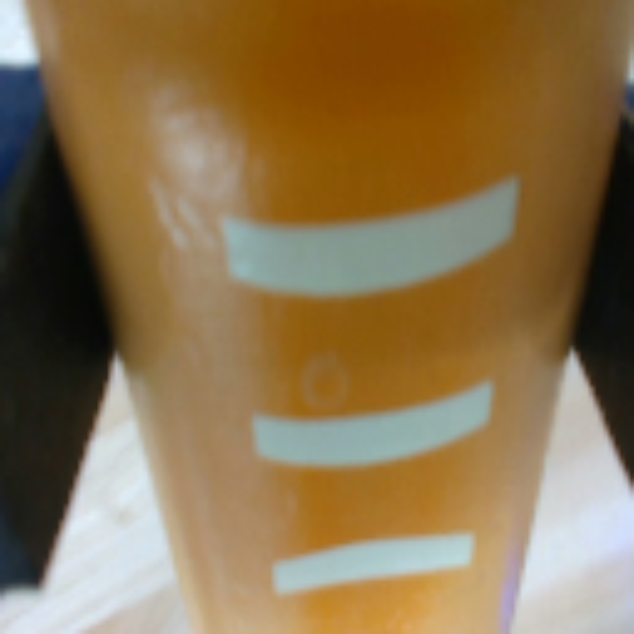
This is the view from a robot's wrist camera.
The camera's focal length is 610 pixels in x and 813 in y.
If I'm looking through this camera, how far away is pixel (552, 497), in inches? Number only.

10.5

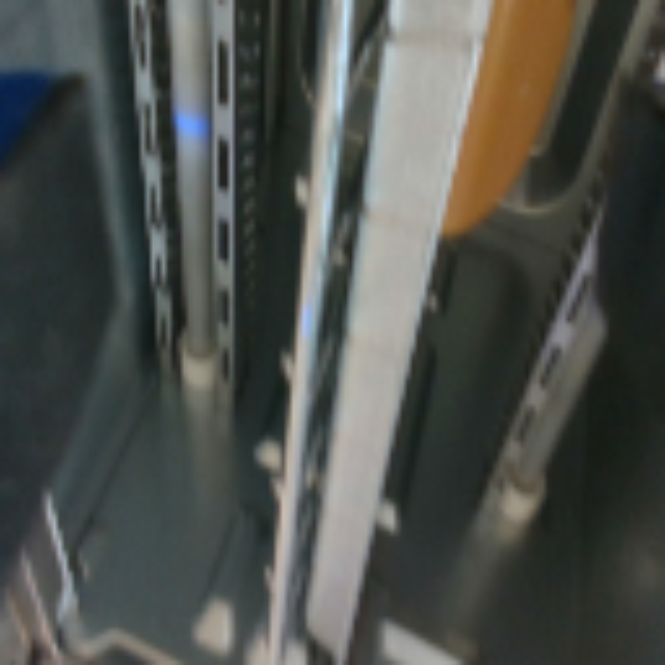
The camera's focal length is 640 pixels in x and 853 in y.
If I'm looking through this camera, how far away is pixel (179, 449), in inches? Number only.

9.9

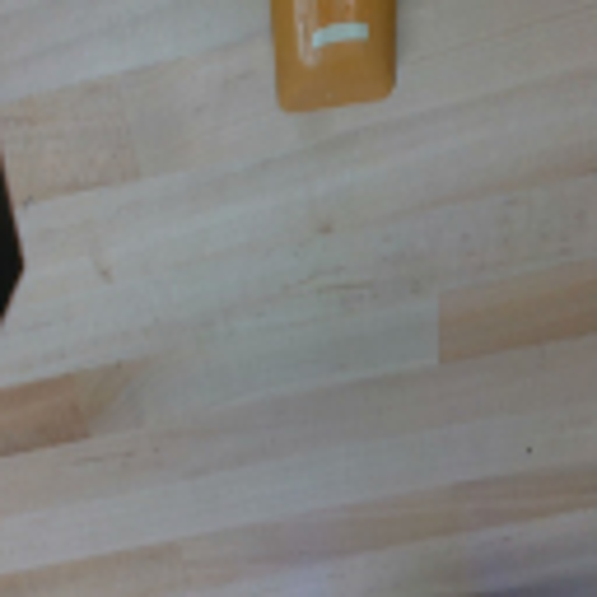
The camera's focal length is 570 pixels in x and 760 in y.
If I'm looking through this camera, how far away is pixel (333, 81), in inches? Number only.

8.7

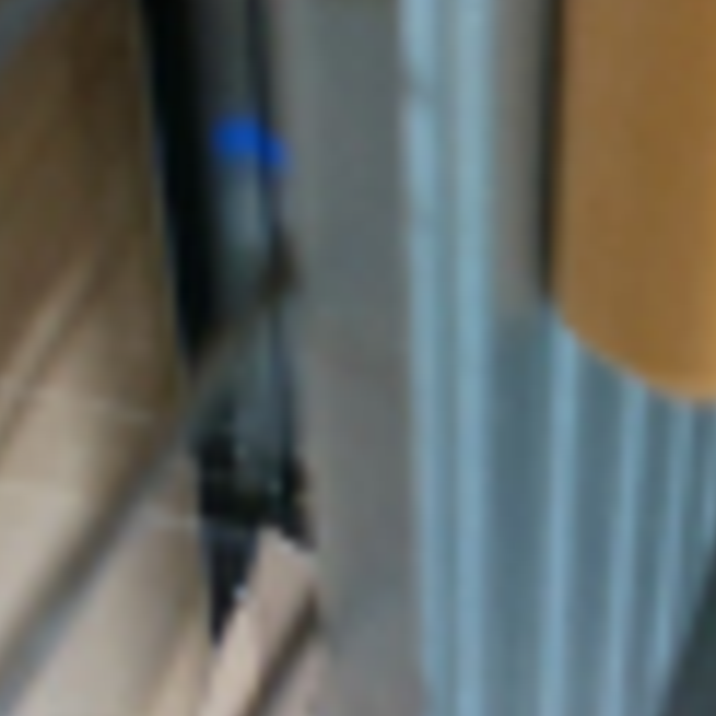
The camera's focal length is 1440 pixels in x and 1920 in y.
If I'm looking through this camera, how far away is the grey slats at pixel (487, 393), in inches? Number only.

4.5

